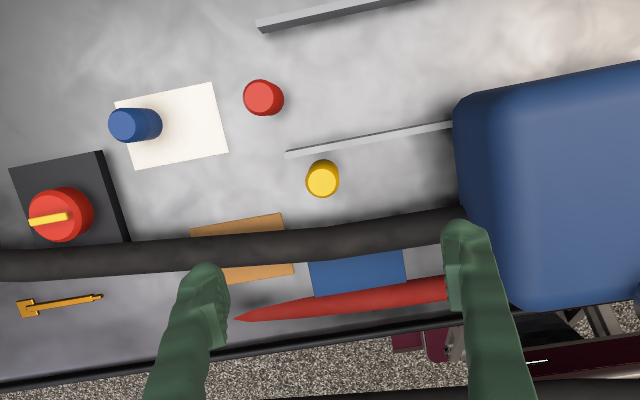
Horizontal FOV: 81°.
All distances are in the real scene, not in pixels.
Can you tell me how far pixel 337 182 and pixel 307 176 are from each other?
0.116ft

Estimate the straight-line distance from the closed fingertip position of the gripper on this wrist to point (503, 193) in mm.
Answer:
234

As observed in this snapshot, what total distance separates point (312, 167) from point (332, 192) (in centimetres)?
3.7

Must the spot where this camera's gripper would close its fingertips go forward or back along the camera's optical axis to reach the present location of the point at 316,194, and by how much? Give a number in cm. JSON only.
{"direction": "forward", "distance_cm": 26.2}

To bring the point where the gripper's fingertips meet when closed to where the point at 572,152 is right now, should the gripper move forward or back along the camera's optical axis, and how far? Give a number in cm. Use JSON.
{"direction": "forward", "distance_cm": 14.2}

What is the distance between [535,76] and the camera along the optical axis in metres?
0.45

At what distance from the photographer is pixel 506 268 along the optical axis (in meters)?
0.36

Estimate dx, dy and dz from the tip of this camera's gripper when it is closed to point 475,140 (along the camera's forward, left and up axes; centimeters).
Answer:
(19.8, -14.8, 8.8)

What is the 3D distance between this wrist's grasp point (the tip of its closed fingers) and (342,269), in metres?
0.35

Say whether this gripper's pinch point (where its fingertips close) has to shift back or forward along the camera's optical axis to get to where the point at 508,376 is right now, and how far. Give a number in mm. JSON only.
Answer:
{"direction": "back", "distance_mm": 95}

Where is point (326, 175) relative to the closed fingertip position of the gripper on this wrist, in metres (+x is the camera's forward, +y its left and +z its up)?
(0.256, -0.002, 0.058)

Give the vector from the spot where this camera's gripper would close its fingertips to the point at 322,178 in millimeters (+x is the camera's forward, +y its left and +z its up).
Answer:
(257, 3, 54)

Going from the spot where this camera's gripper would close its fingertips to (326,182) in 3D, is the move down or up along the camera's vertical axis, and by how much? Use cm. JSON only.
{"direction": "up", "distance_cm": 5.0}

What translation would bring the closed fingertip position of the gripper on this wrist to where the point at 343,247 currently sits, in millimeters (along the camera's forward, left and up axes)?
(283, -23, -28)

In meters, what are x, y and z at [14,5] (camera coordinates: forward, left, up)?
(0.456, 0.373, 0.237)

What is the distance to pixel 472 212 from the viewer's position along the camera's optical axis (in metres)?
0.42

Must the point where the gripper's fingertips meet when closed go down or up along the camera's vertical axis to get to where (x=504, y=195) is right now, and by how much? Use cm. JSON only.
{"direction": "up", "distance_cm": 3.4}

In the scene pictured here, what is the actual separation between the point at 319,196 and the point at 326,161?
0.05 m

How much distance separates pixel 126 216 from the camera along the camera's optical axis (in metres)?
0.51

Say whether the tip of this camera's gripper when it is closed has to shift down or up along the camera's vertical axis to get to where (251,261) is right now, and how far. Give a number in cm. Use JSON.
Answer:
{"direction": "down", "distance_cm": 4.7}
